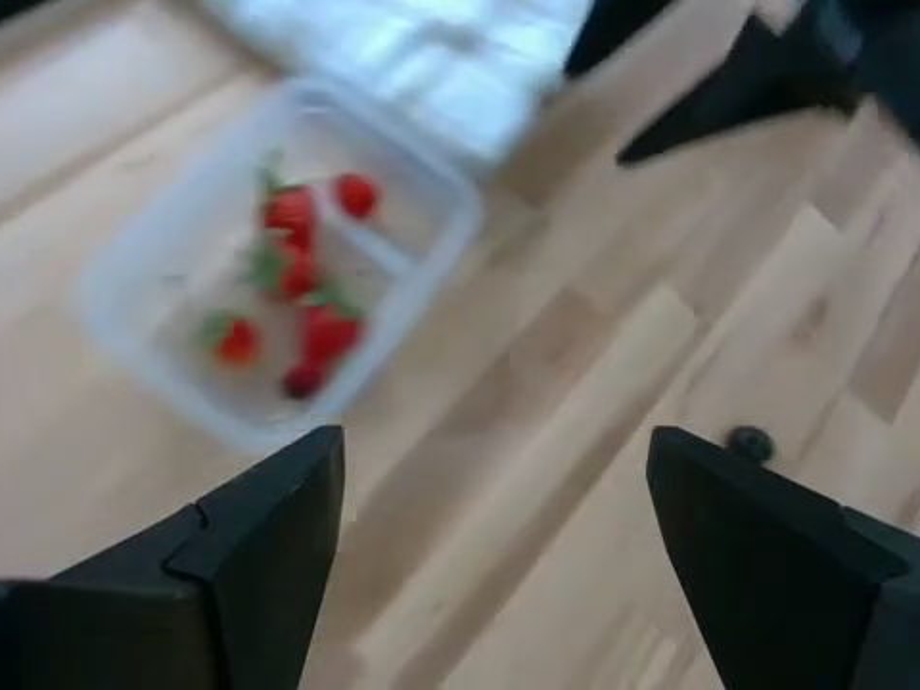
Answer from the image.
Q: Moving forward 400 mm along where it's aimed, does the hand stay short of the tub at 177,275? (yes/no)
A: no
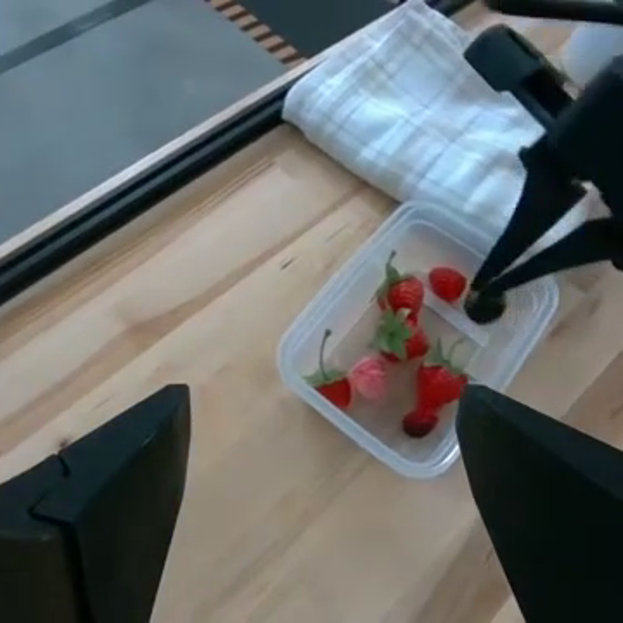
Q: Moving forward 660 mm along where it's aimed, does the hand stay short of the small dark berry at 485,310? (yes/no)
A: no
